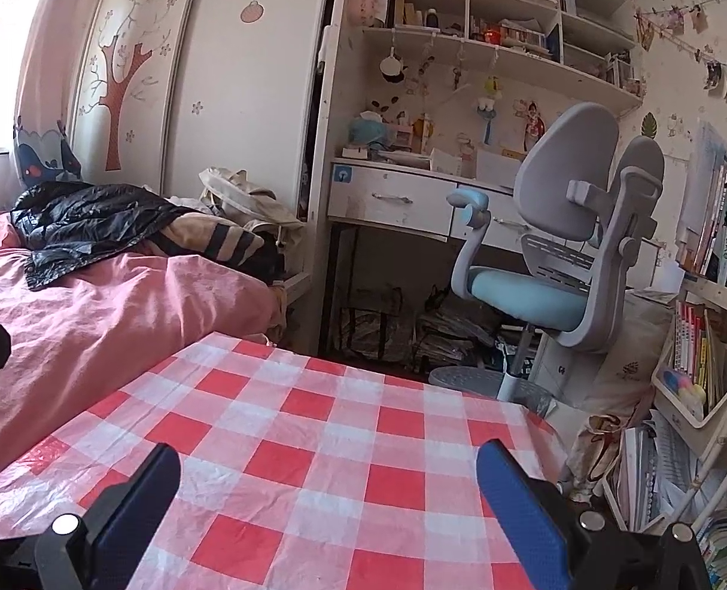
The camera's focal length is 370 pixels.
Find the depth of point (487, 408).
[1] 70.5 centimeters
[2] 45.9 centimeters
2
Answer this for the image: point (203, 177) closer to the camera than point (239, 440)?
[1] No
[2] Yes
1
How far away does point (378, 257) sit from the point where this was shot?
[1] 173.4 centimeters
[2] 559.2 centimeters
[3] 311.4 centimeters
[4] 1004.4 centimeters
1
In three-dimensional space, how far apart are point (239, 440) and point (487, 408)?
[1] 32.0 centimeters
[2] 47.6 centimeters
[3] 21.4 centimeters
1
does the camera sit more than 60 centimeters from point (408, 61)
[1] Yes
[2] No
1
